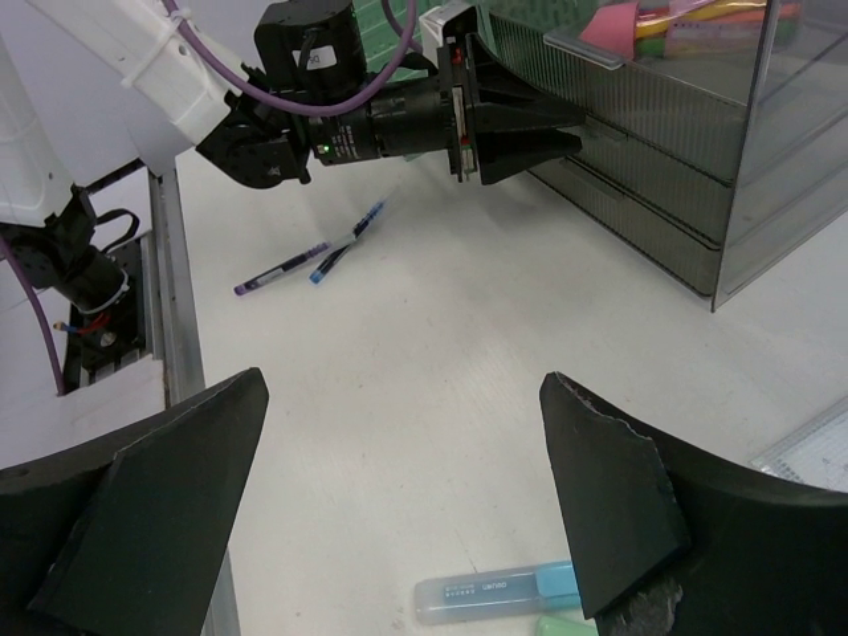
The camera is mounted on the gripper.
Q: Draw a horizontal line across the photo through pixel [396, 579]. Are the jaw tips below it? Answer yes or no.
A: no
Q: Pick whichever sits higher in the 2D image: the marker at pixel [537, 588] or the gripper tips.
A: the gripper tips
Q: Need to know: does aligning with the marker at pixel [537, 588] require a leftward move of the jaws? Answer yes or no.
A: no
